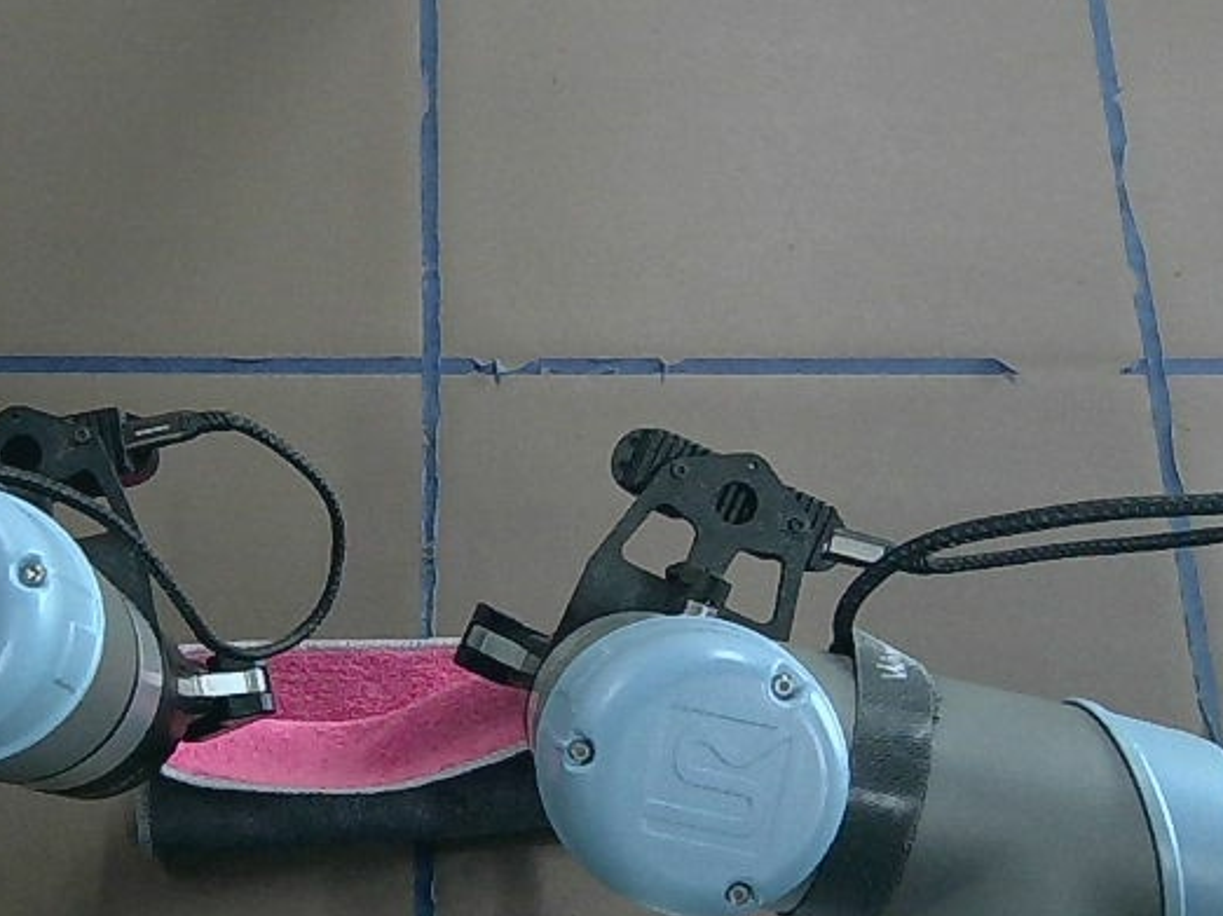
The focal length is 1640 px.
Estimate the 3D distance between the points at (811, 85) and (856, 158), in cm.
5.8
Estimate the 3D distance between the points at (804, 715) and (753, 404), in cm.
50.0
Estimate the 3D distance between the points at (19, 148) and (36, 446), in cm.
42.0
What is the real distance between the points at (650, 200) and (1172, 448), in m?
0.316
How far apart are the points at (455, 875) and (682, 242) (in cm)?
38.1
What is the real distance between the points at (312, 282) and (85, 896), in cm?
35.5
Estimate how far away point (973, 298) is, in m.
0.915
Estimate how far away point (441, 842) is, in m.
0.800
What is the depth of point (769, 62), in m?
0.973
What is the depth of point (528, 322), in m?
0.905
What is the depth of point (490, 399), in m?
0.895
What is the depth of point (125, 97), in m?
0.957
